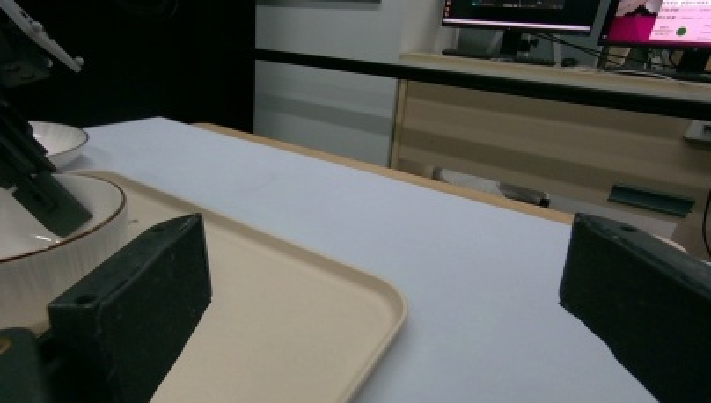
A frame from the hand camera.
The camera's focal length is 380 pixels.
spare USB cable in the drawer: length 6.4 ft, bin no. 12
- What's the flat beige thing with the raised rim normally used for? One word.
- Carrying
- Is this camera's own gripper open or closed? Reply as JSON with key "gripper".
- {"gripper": "open"}
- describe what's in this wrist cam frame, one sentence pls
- Two dark gripper fingers frame a white table with a beige tray and white bowls on the left, one of them touched by another dark gripper, with monitors on a desk in the background.
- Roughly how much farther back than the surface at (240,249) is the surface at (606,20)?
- Around 1002mm deeper.
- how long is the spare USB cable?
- 6.4 ft
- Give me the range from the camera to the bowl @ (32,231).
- Roughly 262mm.
